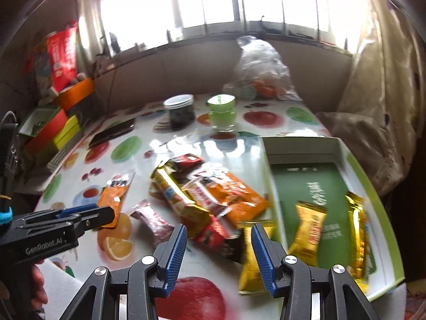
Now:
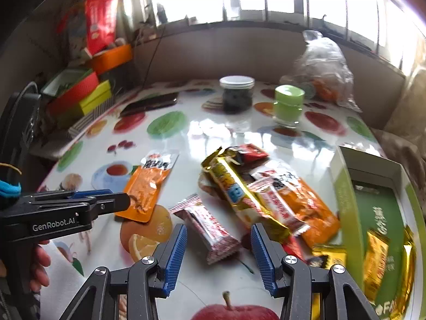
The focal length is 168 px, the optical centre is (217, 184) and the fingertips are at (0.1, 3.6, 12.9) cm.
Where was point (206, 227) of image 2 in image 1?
[150, 220]
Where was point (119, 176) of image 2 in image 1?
[93, 197]
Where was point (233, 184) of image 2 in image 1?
[168, 187]
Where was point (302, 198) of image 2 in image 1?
[227, 188]
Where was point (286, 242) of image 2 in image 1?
[210, 223]
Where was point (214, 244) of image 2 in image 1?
[156, 231]
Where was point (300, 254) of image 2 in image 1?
[222, 230]
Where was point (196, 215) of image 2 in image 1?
[143, 213]
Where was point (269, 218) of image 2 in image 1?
[192, 206]
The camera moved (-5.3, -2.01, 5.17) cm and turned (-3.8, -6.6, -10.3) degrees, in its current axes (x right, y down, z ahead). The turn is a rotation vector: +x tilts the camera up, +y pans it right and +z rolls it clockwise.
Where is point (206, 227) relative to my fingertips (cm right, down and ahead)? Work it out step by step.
In image 1: (150, 220)
Lens distortion: too large to triangulate
Estimated depth ~ 14.1 cm
Right of the camera = (x - centre x) * depth / focal length = (206 - 217) * 14.1 / 168 = -0.9 cm
Down from the camera = (y - centre y) * depth / focal length = (227 - 184) * 14.1 / 168 = 3.6 cm
Offset = (right, down, depth) - fingertips = (-0.9, 3.6, 14.1) - (0.1, 3.6, 12.9) = (-1.0, 0.0, 1.2) cm
Between the fingers? maybe
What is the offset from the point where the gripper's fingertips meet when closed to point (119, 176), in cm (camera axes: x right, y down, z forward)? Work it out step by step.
In image 1: (93, 197)
Lens distortion: too large to triangulate
Estimated depth ~ 22.2 cm
Right of the camera ~ -14.7 cm
Down from the camera ~ -1.2 cm
Offset = (right, down, depth) - fingertips = (-14.7, -1.2, 22.2) - (0.1, 3.6, 12.9) = (-14.8, -4.8, 9.3) cm
Between the fingers? no
